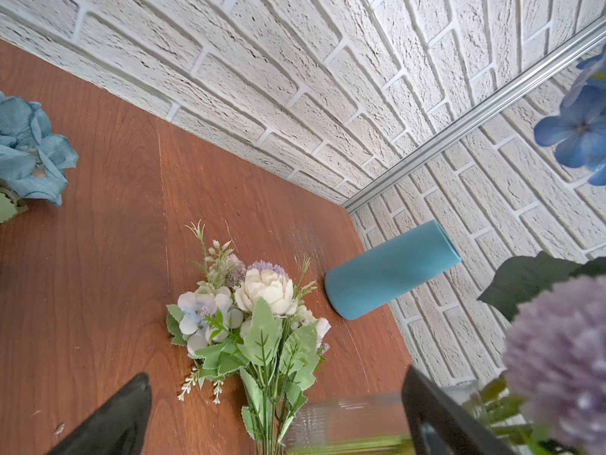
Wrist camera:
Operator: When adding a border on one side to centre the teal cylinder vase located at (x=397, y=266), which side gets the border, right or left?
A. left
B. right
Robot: B
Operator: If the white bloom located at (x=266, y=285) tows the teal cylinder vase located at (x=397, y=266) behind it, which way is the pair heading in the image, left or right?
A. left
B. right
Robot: A
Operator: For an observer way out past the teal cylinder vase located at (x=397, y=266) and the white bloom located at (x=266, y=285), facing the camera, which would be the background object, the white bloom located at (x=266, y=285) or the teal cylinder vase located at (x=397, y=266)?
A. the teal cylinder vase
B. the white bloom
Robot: B
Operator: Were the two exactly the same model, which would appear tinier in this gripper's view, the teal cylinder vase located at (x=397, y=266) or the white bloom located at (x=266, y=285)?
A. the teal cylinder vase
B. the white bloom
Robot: A
